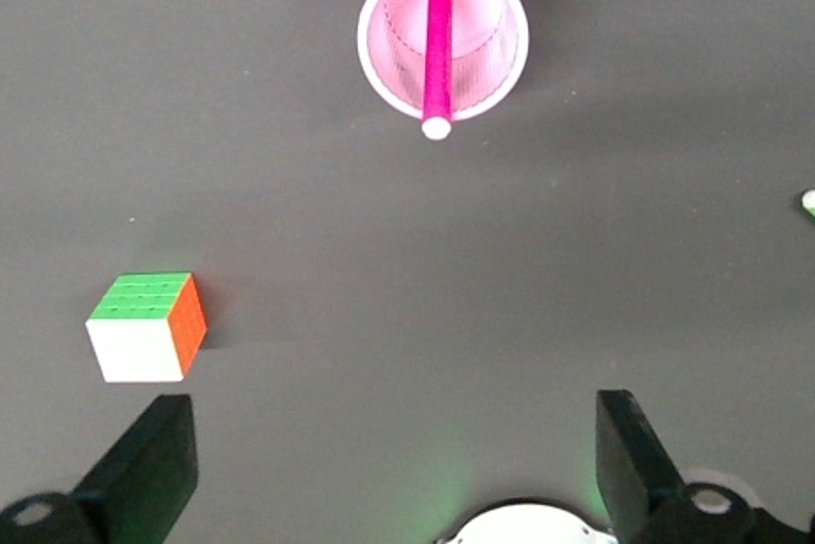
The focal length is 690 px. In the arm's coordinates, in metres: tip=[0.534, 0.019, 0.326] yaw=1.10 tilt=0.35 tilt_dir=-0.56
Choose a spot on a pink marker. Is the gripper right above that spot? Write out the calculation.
Pink marker: pixel (438, 50)
Going straight down, the gripper lands at: (433, 121)
Offset right in the image ≈ 0.002 m
Offset up in the image ≈ 0.028 m
Image right, in the arm's axes = (cos(yaw), sin(yaw)) = (cos(1.10), sin(1.10)) = (0.454, 0.891)
Image up, in the arm's axes = (-sin(yaw), cos(yaw)) = (-0.891, 0.454)
Move = offset right · image right + offset up · image up = 0.002 · (0.454, 0.891) + 0.028 · (-0.891, 0.454) = (-0.024, 0.014) m
Target = tip + move = (0.534, 0.019) + (-0.024, 0.014) = (0.510, 0.033) m
Length of the move = √((-0.024)² + 0.014²) = 0.028 m
Lined up (within 0.02 m)? 0.028 ≥ 0.02, so no
